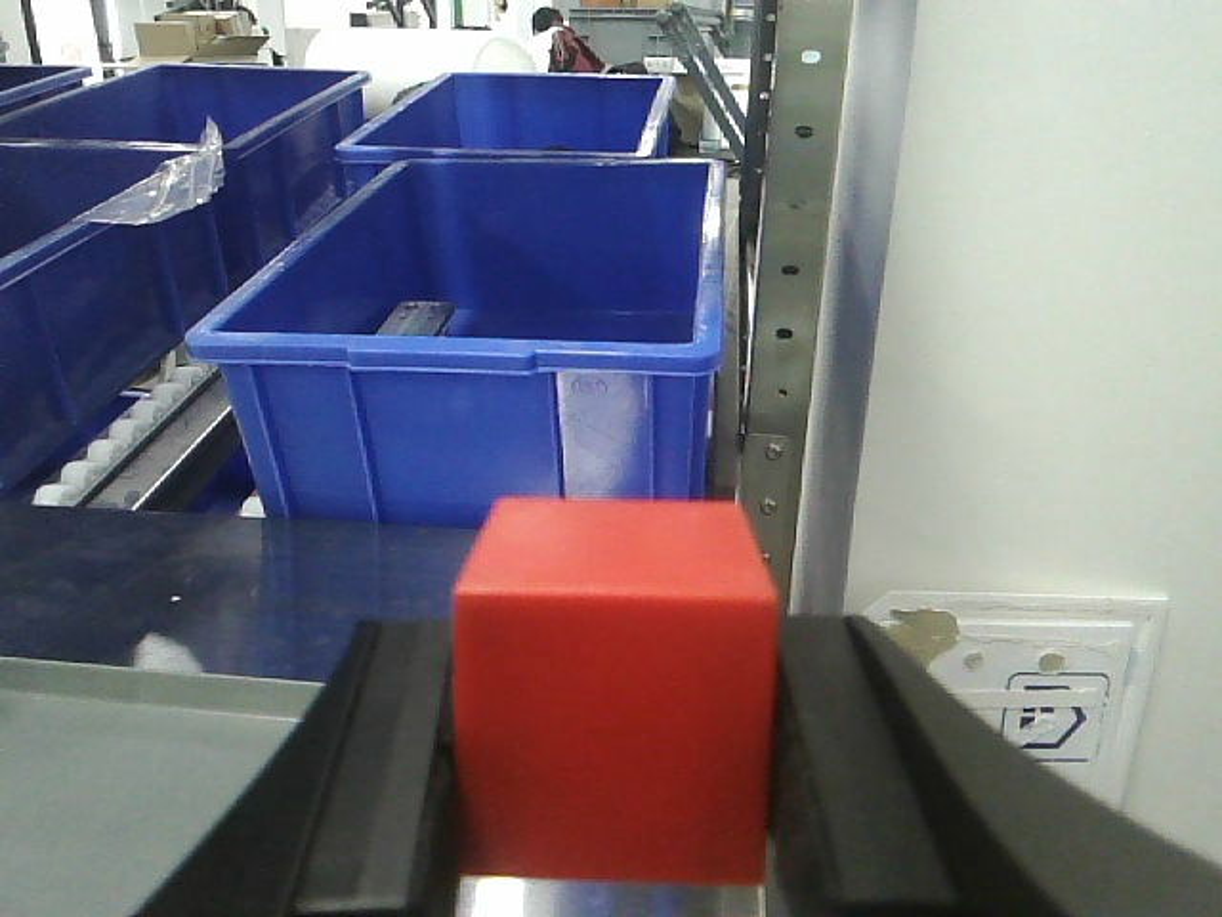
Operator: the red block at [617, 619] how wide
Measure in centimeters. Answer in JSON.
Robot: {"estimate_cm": 3.1}
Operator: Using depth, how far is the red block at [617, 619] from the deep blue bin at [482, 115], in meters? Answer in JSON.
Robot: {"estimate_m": 1.423}
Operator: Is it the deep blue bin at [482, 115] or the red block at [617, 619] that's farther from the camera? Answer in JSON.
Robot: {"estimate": "deep blue bin"}
